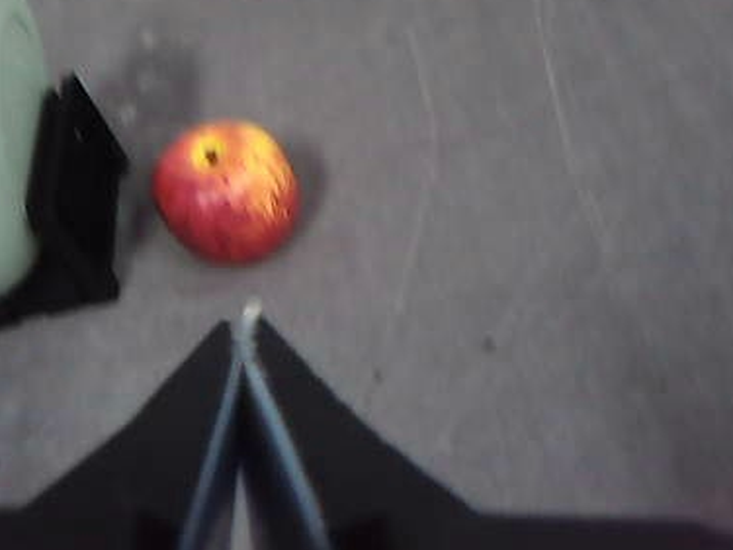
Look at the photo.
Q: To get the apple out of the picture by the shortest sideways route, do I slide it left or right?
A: left
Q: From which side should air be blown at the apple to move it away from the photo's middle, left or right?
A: right
